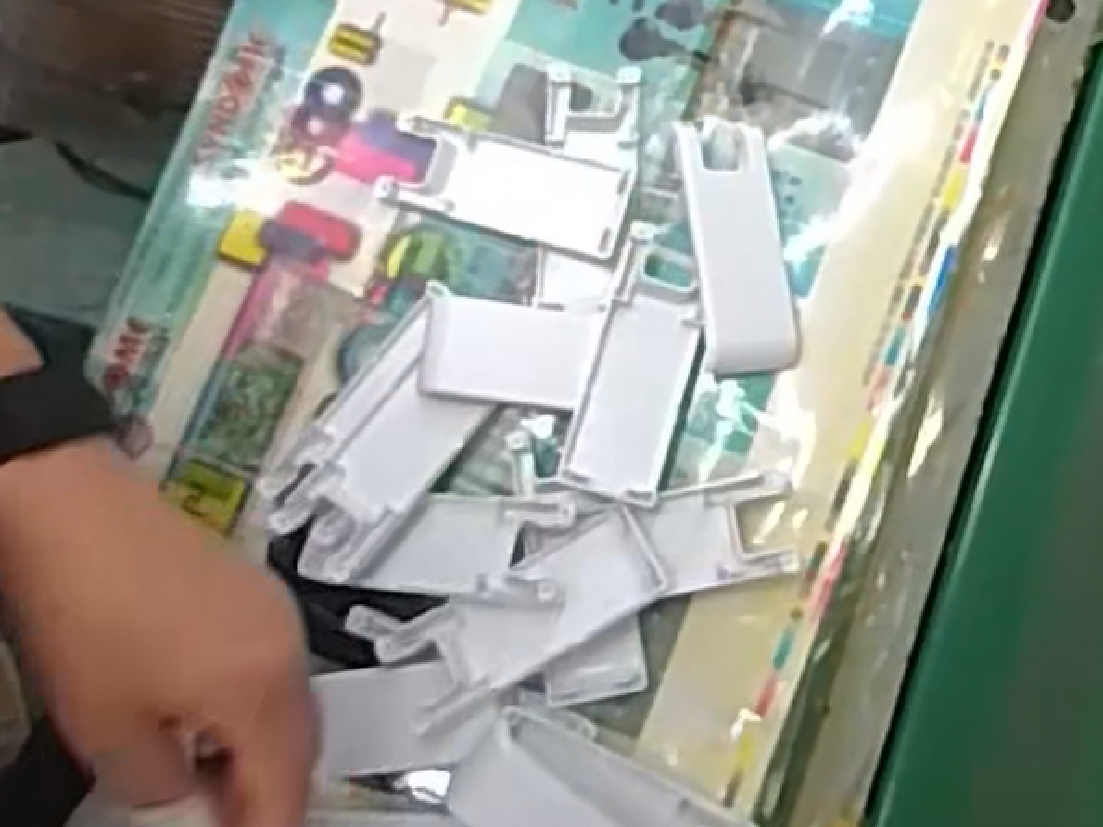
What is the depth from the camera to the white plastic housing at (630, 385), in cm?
54.2
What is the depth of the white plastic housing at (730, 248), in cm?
55.9
